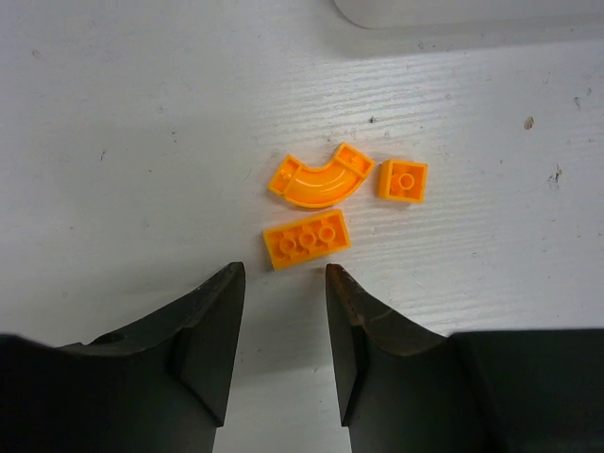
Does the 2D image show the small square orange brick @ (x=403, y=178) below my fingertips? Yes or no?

No.

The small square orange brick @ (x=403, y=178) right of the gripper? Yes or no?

Yes.

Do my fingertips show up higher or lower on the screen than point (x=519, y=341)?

Higher.

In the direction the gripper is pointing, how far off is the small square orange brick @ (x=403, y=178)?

3 cm.

